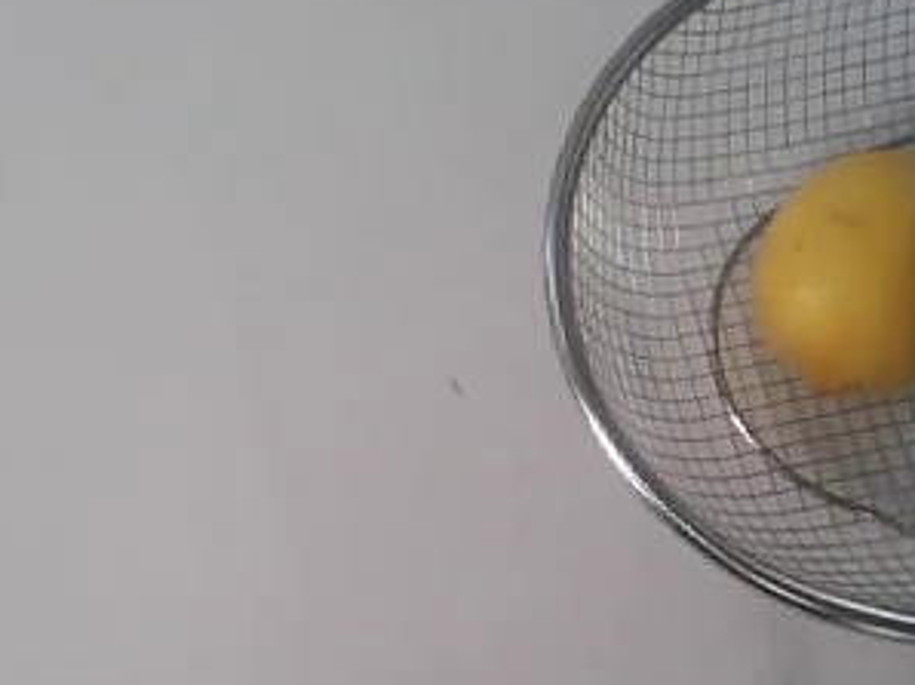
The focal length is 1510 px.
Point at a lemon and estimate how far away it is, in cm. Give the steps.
Position in the image: (870, 277)
Endpoints: (872, 152), (872, 388)
Size in pixels = 388 − 152 = 236 px
Real size ≈ 6.0 cm
Depth = focal length × real size / size in pixels = 1510 × 6.0 / 236 = 38.4 cm
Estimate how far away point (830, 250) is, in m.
0.37
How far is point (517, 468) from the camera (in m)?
0.43
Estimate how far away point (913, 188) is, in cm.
37.6
